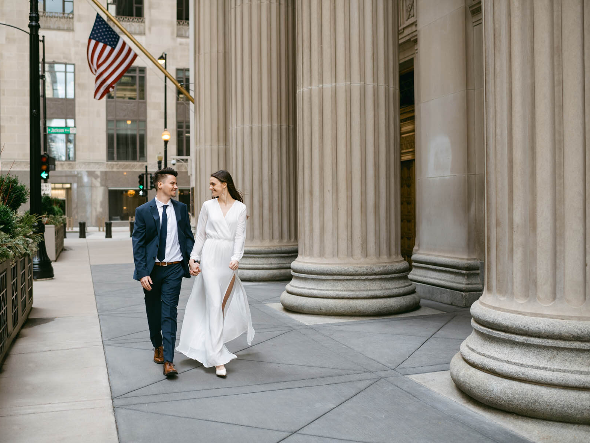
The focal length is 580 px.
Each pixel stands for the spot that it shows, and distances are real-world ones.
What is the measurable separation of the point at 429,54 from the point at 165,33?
45693 millimetres

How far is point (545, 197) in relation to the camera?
4479 mm

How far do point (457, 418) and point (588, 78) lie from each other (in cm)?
272

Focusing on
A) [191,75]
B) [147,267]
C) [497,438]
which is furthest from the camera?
[191,75]

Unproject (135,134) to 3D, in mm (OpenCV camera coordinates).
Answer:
(-14434, -7874, 52065)

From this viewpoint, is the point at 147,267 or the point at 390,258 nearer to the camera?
the point at 147,267

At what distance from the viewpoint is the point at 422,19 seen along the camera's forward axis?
1090 centimetres

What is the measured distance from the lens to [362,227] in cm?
870

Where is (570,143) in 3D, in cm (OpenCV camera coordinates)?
(207, -58, 438)

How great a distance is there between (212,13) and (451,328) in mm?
10996

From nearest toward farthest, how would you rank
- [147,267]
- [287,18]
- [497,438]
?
[497,438] → [147,267] → [287,18]

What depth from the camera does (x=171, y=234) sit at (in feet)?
19.6

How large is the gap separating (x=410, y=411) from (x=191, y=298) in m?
2.55

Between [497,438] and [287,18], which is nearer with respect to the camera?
[497,438]

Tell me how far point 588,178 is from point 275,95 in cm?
924

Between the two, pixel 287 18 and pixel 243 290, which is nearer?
pixel 243 290

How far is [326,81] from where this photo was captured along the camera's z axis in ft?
28.9

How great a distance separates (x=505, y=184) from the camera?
15.5 ft

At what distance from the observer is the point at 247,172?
42.2 ft

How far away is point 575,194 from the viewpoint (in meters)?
4.38

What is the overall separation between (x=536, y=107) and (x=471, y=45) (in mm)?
5886

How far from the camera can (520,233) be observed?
182 inches

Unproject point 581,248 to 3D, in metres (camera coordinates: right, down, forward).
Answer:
(2.14, 0.20, 4.36)
